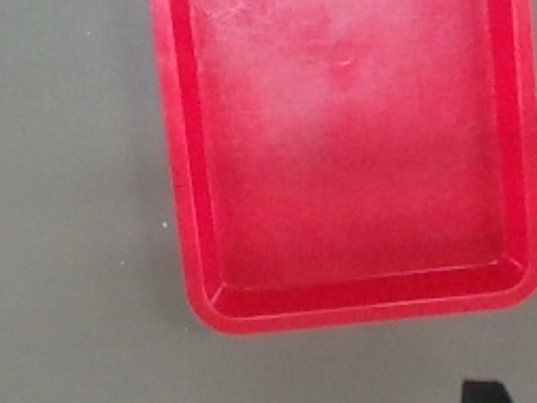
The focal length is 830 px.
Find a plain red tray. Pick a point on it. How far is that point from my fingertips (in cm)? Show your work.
Where the fingertips would meet: at (225, 397), depth: about 16.4 cm
Plain red tray: at (348, 97), depth: about 61.0 cm
Ahead = object depth - fingertip depth = 61.0 - 16.4 = 44.6 cm
Right of the fingertips: about 6.1 cm
Down from the fingertips: about -6.0 cm
Distance = sqrt(ahead^2 + right^2 + down^2) = sqrt(44.6^2 + 6.1^2 + (-6.0)^2) = 45.4 cm
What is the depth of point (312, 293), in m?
0.618
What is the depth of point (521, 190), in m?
0.597
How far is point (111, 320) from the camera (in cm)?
63.6
